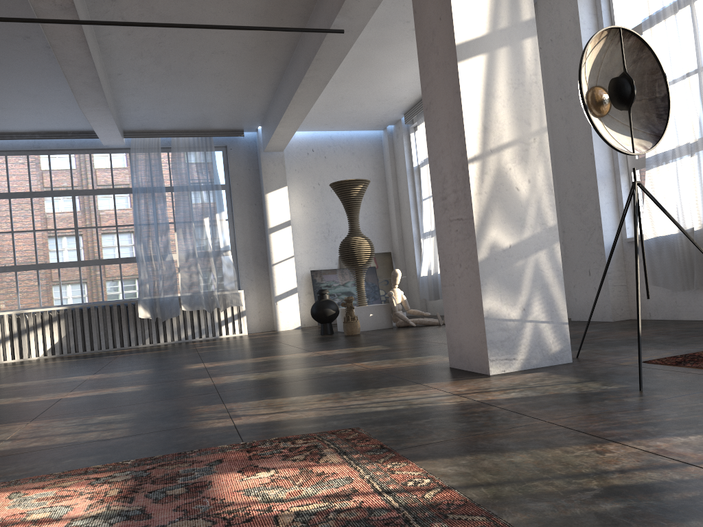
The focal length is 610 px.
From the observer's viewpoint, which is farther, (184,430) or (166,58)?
(166,58)

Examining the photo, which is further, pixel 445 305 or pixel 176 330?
pixel 176 330

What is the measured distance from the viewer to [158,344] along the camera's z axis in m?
11.1

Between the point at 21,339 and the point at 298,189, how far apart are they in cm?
570

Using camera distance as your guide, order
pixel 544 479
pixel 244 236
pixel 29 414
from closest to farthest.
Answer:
1. pixel 544 479
2. pixel 29 414
3. pixel 244 236

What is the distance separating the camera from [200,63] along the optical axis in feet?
27.7

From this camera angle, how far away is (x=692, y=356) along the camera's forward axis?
3.54 m

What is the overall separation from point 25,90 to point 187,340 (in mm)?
4854

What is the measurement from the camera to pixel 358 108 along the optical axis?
36.8 feet

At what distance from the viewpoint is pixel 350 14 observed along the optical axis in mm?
6316

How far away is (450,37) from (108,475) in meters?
3.05

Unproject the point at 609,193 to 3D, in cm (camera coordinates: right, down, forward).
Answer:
(250, -90, 653)

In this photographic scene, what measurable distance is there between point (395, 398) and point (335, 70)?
5743mm

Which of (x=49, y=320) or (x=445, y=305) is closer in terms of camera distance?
(x=445, y=305)

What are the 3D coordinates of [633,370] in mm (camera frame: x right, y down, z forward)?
(1388, 510, 3296)

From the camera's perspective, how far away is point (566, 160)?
695 cm

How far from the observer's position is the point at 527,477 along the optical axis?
172 cm

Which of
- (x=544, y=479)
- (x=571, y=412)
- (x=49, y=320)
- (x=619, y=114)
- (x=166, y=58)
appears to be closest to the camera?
(x=544, y=479)

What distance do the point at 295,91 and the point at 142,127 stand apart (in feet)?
13.2

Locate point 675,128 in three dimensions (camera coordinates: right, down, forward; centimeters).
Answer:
(278, -138, 567)

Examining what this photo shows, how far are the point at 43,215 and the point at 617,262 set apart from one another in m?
9.68

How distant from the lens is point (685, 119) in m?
5.63

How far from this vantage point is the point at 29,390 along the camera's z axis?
216 inches
